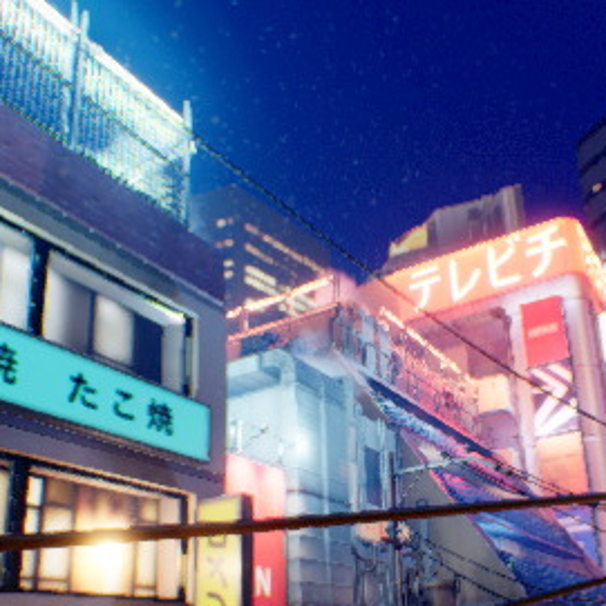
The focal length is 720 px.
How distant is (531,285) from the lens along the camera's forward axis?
46131 mm

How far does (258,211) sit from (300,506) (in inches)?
2758

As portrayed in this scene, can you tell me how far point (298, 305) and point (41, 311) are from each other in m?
68.9

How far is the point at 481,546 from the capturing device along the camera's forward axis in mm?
19824

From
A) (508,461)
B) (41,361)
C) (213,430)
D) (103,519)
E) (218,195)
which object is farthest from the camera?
(218,195)

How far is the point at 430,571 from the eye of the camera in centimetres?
2019

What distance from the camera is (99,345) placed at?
11196mm

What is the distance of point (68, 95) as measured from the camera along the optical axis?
38.5 feet

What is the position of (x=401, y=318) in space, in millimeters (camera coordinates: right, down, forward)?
(7187, 1359, 51107)

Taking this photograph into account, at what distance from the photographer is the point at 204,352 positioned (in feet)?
39.8

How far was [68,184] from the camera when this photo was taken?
1087cm

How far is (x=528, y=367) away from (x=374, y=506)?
1068 inches

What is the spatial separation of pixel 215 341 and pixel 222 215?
71571 millimetres

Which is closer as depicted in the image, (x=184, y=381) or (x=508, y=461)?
(x=184, y=381)

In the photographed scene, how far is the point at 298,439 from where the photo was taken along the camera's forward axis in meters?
15.2

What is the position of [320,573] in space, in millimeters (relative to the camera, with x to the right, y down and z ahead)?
(394, 5992, 15090)

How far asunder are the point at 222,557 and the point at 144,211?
5449mm

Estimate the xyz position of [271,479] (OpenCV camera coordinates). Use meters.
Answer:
(-0.63, 3.82, 15.10)

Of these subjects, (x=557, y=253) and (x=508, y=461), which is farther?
(x=557, y=253)

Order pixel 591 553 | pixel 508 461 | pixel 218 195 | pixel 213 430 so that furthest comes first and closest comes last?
pixel 218 195, pixel 508 461, pixel 591 553, pixel 213 430

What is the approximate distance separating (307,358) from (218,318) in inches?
555

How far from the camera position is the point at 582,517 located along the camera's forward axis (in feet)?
122

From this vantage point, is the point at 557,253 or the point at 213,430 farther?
the point at 557,253
